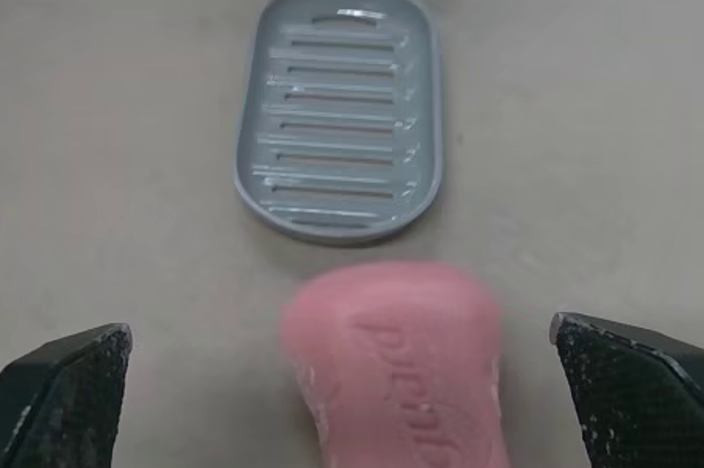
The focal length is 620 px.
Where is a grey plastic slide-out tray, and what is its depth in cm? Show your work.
Pixel: (339, 147)
Endpoints: (244, 111), (440, 111)
Apparent size = 440 − 244 = 196 px
Real size ≈ 5.8 cm
Distance = focal length × real size / apparent size = 620 × 5.8 / 196 = 18.3 cm
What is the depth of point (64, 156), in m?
0.176
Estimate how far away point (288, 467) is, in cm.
13.1
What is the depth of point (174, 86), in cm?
19.0
